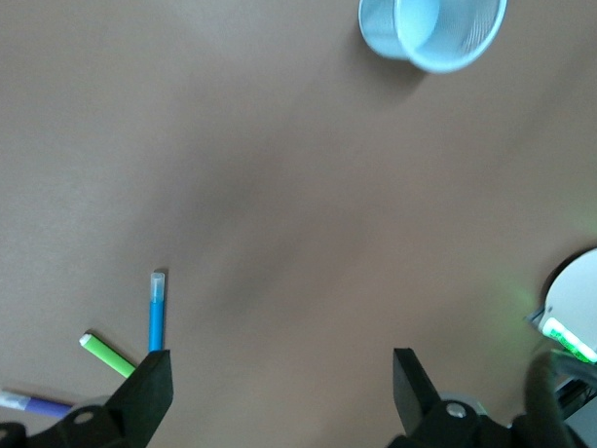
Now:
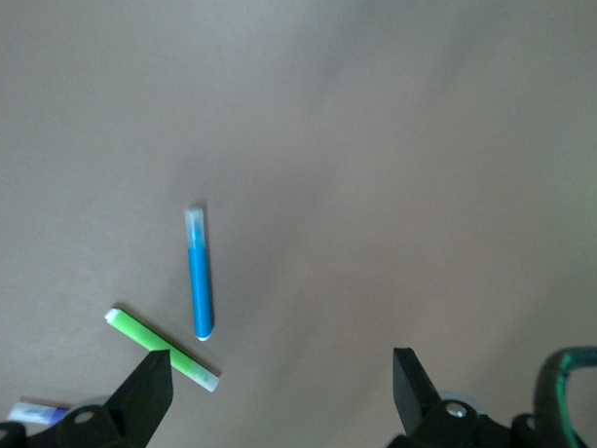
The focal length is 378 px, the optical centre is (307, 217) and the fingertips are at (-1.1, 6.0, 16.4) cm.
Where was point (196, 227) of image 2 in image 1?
[158, 286]
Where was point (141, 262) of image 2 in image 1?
[112, 304]
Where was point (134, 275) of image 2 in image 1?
[105, 312]
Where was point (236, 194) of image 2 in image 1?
[191, 267]
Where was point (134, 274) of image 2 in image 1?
[105, 311]
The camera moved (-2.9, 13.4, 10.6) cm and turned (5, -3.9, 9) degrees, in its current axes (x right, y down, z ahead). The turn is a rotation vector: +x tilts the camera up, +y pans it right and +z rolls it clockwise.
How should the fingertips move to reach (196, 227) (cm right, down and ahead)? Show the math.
Match in image 1: (158, 286)
Lens distortion: small
Without the rotation = (158, 286) rotated by (-5, 3.9, -9) degrees = (199, 339)
Parallax in y = 339 − 227 = 112 px
Pixels from centre = 339 − 217 = 122 px
Depth = (focal length × move down − pixels from centre × move ahead) / parallax = (378 × 13.4 − 122 × 10.6) / 112 = (5065.2 − 1293.2) / 112 = 3772 / 112 = 33.7 cm
Right of the camera = (x − centre x) × depth / focal length = (196 − 307) × 33.7 / 378 = -9.9 cm
Down from the camera = (y − centre y) × depth / focal length = (227 − 217) × 33.7 / 378 = 0.9 cm
Offset = (right, down, depth) − fingertips = (-9.9, 0.9, 33.7) − (-1.1, 6.0, 16.4) = (-8.8, -5.1, 17.3) cm
If I closed now, would that point be between the fingertips? no
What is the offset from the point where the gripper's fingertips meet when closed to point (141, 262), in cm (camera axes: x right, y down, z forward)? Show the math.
Match in image 1: (112, 304)
Lens distortion: small
Without the rotation = (112, 304) rotated by (-5, 3.9, -9) degrees = (157, 364)
Parallax in y = 364 − 262 = 102 px
Pixels from centre = 364 − 217 = 147 px
Depth = (focal length × move down − pixels from centre × move ahead) / parallax = (378 × 13.4 − 147 × 10.6) / 102 = (5065.2 − 1558.2) / 102 = 3507 / 102 = 34.4 cm
Right of the camera = (x − centre x) × depth / focal length = (141 − 307) × 34.4 / 378 = -15.1 cm
Down from the camera = (y − centre y) × depth / focal length = (262 − 217) × 34.4 / 378 = 4.1 cm
Offset = (right, down, depth) − fingertips = (-15.1, 4.1, 34.4) − (-1.1, 6.0, 16.4) = (-14.0, -1.9, 18.0) cm
If I closed now, would that point be between the fingertips? no
